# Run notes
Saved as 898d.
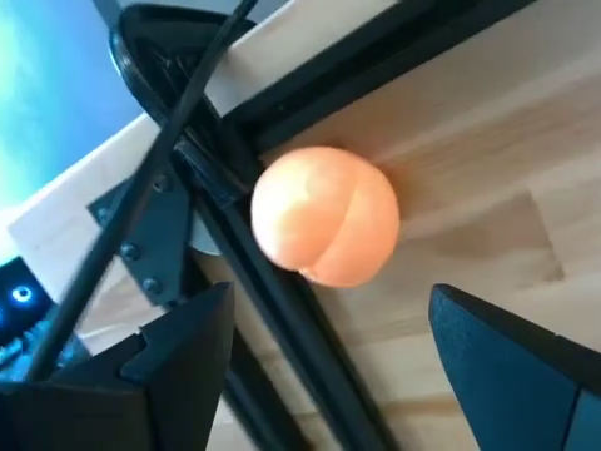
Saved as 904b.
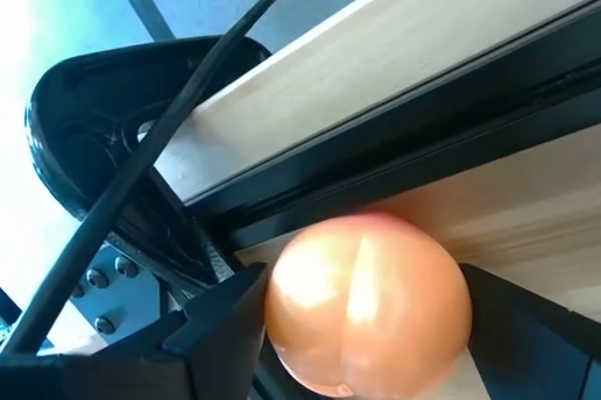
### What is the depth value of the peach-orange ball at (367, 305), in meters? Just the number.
0.086

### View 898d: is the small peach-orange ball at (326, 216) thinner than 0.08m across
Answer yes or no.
Yes.

